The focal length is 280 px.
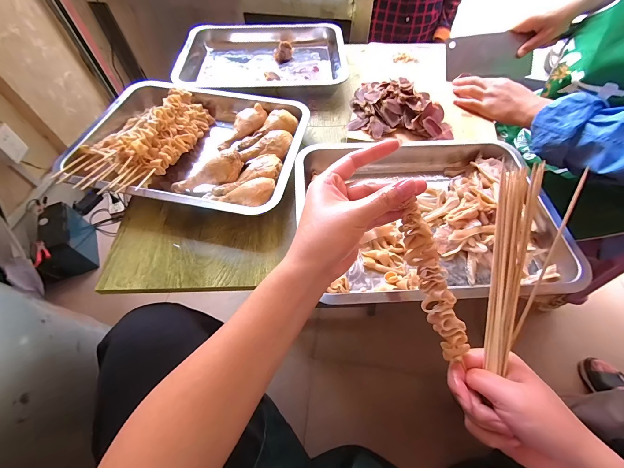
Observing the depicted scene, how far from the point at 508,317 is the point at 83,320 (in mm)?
718

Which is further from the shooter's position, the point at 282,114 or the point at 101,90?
the point at 101,90

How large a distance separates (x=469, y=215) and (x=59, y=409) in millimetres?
671

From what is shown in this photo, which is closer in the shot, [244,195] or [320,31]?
[244,195]

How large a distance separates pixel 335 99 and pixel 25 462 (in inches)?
31.45

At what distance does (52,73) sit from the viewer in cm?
92.5

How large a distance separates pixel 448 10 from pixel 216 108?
49.40 inches

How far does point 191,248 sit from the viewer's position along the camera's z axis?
425mm

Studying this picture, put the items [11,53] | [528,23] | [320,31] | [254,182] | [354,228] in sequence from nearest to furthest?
[354,228], [254,182], [528,23], [320,31], [11,53]

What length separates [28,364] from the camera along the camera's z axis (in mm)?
404

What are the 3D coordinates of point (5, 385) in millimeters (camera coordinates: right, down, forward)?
(-408, 202, 374)

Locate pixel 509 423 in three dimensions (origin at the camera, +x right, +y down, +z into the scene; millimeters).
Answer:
(174, 167, 248)

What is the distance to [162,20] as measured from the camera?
2.997 feet

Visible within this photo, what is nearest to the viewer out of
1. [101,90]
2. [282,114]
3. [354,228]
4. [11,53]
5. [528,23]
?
[354,228]

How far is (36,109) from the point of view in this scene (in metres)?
0.89

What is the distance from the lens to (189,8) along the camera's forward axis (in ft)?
2.88

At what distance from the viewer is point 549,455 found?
238 mm

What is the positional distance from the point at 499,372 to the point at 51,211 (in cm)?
122.2

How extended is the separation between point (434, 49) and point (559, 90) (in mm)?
265

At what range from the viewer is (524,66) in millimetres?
582

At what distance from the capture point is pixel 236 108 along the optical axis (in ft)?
1.89

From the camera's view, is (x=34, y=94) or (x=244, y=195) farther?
(x=34, y=94)

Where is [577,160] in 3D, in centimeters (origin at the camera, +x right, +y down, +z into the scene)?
(42.9, -11.8, 45.3)
